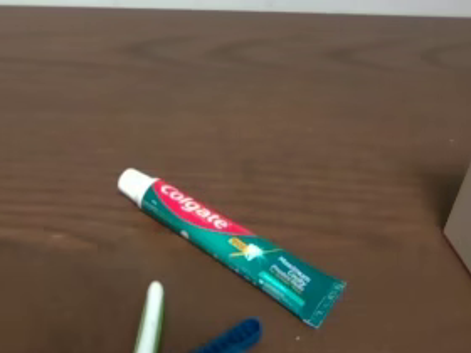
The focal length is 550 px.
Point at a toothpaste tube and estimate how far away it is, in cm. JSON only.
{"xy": [278, 273], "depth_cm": 28.9}
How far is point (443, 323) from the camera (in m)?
0.282
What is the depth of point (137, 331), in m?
0.270
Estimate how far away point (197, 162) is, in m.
0.385
